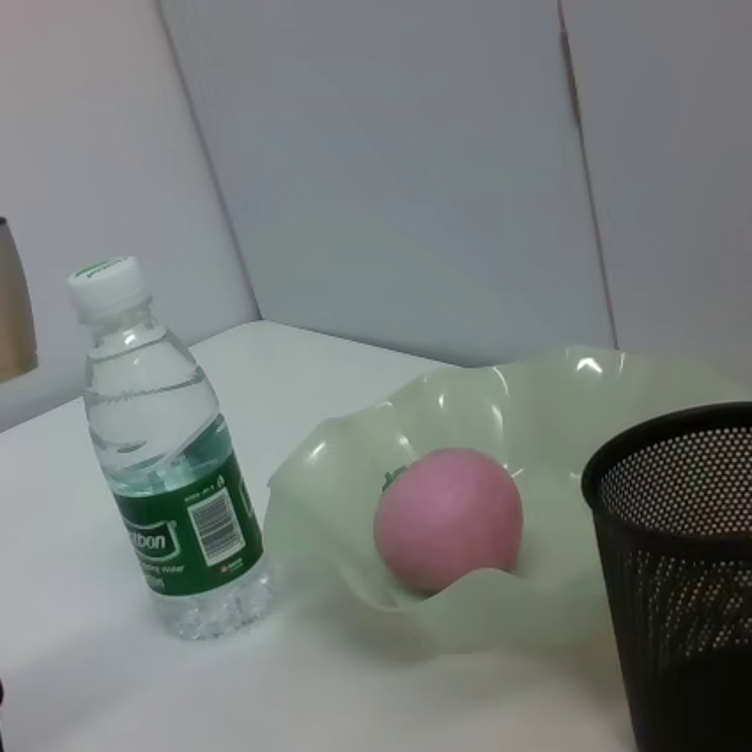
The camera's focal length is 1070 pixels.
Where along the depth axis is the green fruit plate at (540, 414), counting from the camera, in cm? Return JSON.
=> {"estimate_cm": 54}
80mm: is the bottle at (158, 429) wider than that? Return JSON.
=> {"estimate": false}
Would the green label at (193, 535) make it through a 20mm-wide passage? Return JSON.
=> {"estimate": false}
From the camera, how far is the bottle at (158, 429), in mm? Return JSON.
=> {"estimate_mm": 459}
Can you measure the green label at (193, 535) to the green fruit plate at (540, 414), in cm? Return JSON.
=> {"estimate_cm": 19}
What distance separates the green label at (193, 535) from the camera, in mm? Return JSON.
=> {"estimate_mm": 473}
